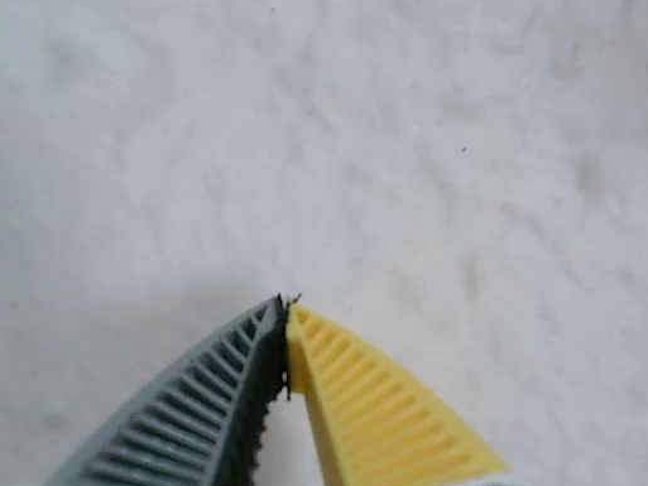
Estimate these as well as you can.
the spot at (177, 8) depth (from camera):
0.159 m
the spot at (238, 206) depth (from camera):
0.157 m
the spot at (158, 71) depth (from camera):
0.158 m
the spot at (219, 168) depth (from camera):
0.158 m
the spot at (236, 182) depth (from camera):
0.158 m
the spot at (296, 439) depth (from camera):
0.157 m
